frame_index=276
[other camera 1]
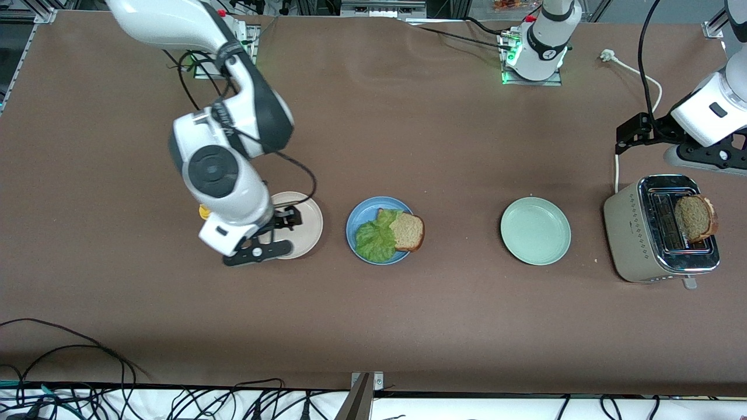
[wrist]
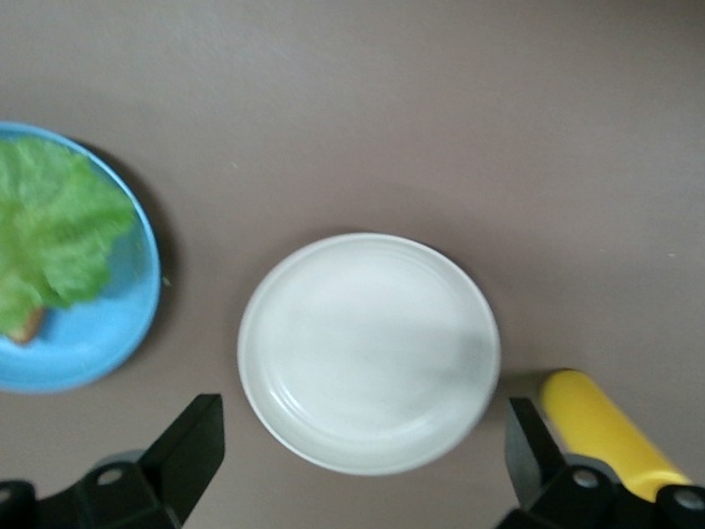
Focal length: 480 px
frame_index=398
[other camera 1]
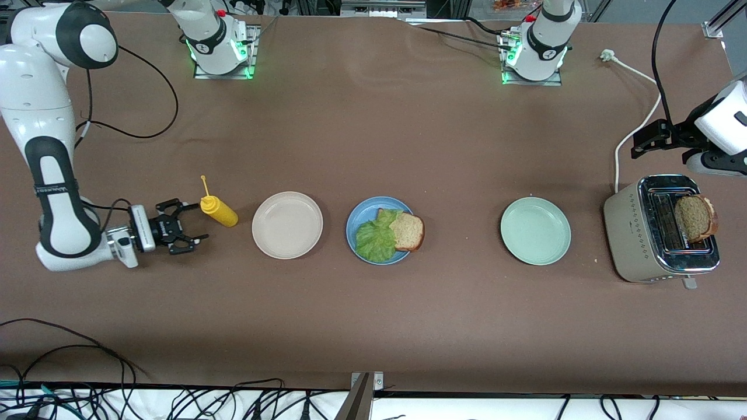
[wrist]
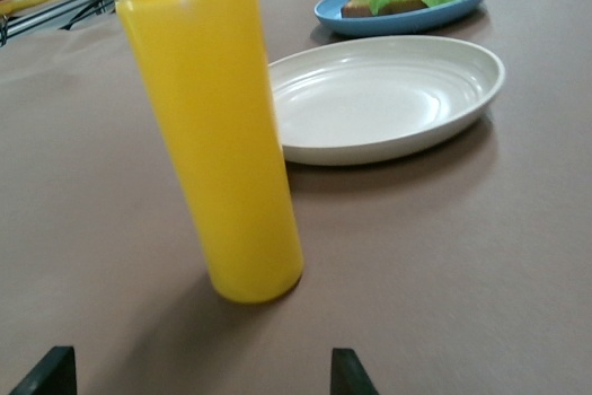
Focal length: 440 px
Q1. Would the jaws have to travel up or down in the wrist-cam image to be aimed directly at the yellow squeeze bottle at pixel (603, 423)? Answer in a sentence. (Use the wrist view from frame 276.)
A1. Nudge it down.

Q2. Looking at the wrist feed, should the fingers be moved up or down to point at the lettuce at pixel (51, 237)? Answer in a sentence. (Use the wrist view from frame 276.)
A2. Go up to aim at the lettuce at pixel (51, 237).

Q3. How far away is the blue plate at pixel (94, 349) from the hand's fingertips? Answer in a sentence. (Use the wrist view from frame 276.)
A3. That's about 12.3 inches.

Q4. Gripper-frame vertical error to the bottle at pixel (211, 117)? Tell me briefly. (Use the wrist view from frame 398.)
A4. 3.5 inches up in the wrist view.

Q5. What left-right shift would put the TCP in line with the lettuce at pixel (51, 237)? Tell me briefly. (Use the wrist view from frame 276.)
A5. About 9.2 inches left, I think.

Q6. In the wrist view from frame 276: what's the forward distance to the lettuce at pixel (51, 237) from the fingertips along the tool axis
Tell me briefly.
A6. About 7.1 inches.

